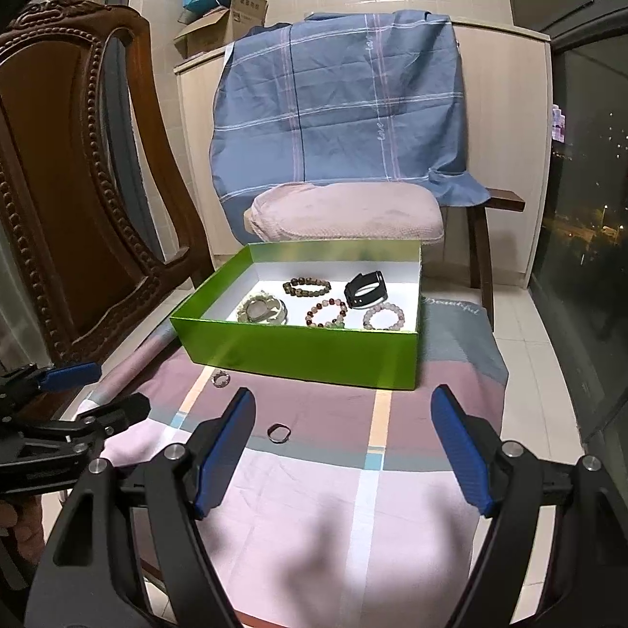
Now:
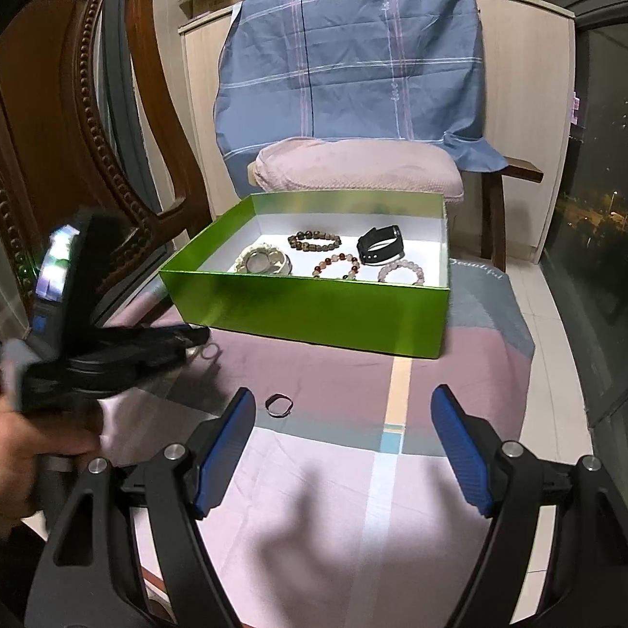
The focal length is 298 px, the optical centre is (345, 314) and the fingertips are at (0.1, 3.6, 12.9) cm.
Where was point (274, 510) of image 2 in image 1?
[277, 519]
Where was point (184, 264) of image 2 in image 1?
[191, 311]
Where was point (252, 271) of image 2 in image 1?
[252, 317]
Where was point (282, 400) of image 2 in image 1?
[281, 428]
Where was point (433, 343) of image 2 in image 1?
[410, 378]
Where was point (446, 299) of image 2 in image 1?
[419, 341]
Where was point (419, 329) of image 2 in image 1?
[397, 366]
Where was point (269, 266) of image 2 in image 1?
[267, 311]
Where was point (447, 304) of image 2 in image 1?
[421, 344]
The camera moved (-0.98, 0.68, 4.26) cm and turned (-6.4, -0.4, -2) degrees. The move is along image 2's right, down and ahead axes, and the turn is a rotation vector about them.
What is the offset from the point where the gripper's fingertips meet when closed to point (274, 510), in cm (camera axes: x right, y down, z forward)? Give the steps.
Same point in image 1: (277, 519)
Lens distortion: too large to triangulate
Estimated depth: about 15.9 cm
Right of the camera: about -4.6 cm
Down from the camera: about 12.7 cm
Offset = (right, down, depth) - fingertips = (-4.6, 12.7, 15.9) - (0.1, 3.6, 12.9) = (-4.7, 9.1, 3.0) cm
Between the fingers? no
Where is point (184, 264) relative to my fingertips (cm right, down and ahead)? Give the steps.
Same point in image 1: (191, 311)
Lens distortion: too large to triangulate
Estimated depth: about 29.6 cm
Right of the camera: about -18.0 cm
Down from the camera: about -5.7 cm
Offset = (right, down, depth) - fingertips = (-18.0, -5.7, 29.6) - (0.1, 3.6, 12.9) = (-18.1, -9.3, 16.7) cm
Between the fingers? no
